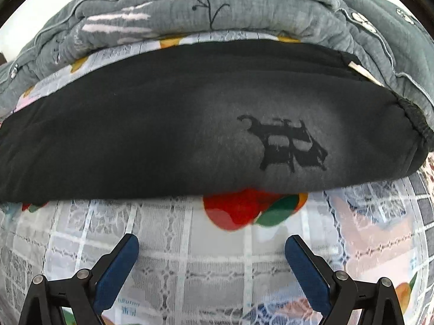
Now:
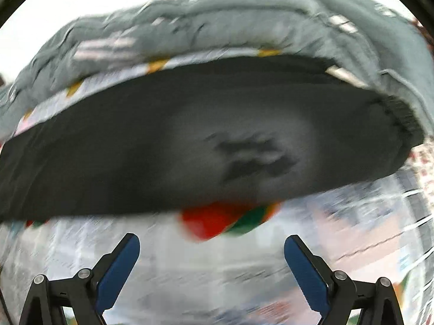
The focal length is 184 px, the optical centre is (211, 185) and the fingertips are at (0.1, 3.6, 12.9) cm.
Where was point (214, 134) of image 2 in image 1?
[242, 116]
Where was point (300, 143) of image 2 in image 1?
[328, 135]
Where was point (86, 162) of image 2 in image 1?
[93, 139]
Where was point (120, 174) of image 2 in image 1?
[134, 154]
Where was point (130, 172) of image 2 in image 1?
[147, 152]
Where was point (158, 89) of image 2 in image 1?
[174, 65]
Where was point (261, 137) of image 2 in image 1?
[290, 124]
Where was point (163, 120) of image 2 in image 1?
[184, 98]
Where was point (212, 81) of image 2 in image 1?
[233, 61]
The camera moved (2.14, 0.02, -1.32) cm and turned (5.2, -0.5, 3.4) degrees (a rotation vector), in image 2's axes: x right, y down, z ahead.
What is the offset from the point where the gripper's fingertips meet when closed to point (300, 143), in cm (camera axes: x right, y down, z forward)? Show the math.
In image 1: (328, 135)
Lens distortion: too large to triangulate
Depth by eye ≈ 15.2 cm
Right of the camera ≈ 8.2 cm
Down from the camera ≈ -3.8 cm
Offset = (right, down, depth) − fingertips = (8.2, -3.8, 15.2) − (0.1, 3.6, 12.9) = (8.1, -7.4, 2.3) cm
Between the fingers? no
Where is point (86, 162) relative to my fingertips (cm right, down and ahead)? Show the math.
In image 1: (93, 139)
Lens distortion: too large to triangulate
Depth by eye ≈ 16.1 cm
Right of the camera ≈ -13.3 cm
Down from the camera ≈ -2.4 cm
Offset = (right, down, depth) − fingertips = (-13.3, -2.4, 16.1) − (0.1, 3.6, 12.9) = (-13.4, -6.0, 3.2) cm
Between the fingers? no
